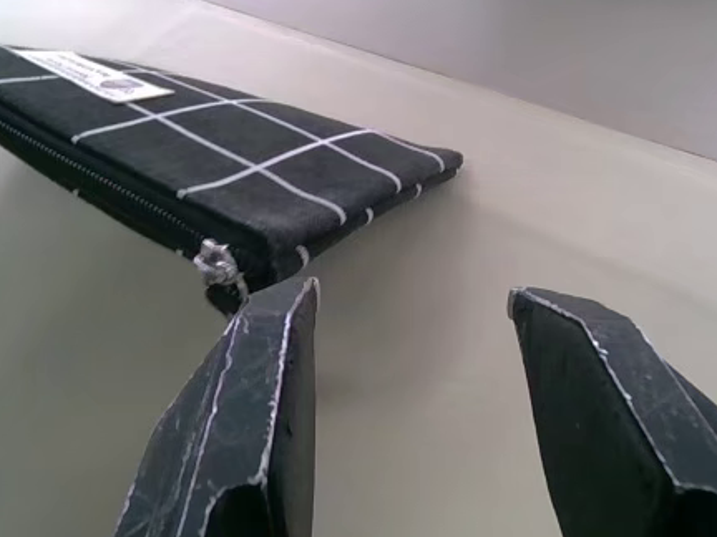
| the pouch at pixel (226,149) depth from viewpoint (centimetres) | 18.3 |
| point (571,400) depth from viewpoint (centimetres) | 7.7 |
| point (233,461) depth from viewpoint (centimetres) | 5.9 |
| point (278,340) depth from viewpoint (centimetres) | 7.3 |
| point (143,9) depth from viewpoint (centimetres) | 35.0 |
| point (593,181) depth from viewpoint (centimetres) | 22.1 |
